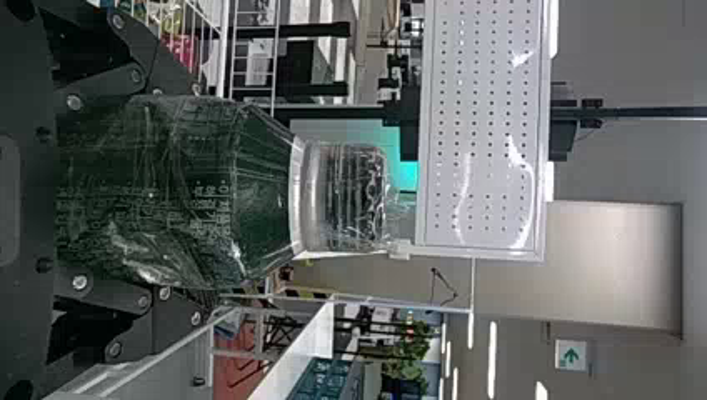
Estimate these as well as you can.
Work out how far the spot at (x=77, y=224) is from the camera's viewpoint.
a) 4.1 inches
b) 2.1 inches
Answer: a) 4.1 inches
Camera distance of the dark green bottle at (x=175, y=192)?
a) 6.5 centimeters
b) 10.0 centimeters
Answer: b) 10.0 centimeters
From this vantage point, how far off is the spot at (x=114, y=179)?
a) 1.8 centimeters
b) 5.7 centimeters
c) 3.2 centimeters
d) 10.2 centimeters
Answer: d) 10.2 centimeters
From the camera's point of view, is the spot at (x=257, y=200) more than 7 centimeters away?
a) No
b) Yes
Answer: b) Yes
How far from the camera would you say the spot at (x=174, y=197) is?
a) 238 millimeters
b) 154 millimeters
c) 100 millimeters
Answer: c) 100 millimeters
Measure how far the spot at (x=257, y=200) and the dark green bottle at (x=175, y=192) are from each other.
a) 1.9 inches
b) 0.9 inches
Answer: b) 0.9 inches
